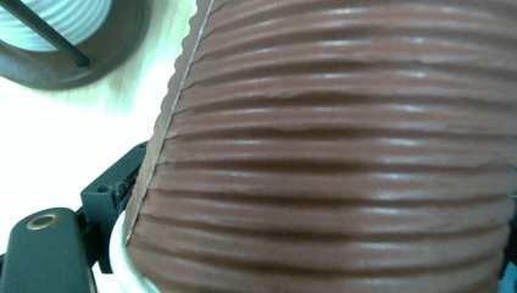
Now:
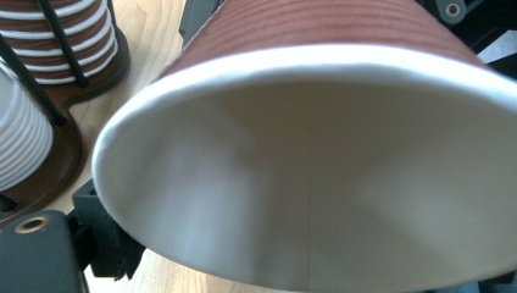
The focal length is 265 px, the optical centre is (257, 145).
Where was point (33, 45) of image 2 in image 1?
out of view
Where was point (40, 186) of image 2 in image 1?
[109, 43]
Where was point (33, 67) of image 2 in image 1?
out of view
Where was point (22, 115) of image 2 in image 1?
out of view
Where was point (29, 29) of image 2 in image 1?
out of view
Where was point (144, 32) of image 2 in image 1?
out of view
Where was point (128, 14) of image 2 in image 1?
out of view
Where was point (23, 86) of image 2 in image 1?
out of view
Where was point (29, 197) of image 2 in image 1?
[100, 54]
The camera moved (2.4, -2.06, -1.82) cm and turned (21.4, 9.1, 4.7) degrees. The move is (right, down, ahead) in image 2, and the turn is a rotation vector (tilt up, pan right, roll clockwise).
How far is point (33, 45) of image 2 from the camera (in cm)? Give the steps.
Match in image 1: out of view, so can't triangulate
Estimated depth: about 17.3 cm
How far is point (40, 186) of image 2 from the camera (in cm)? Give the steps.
Match in image 1: (109, 43)
Lens distortion: small
Without the rotation = (109, 43) rotated by (-21.4, -9.1, -4.7) degrees = (56, 156)
Disparity in y = 156 - 186 = -30 px
Pixels from centre = 156 - 145 = 11 px
Depth = (focal length * move down - pixels from centre * move ahead) / disparity = (265 * (-2.06) - 11 * (-1.82)) / (-30) = (-545.9 - (-20.02)) / (-30) = -525.88 / (-30) = 17.5 cm
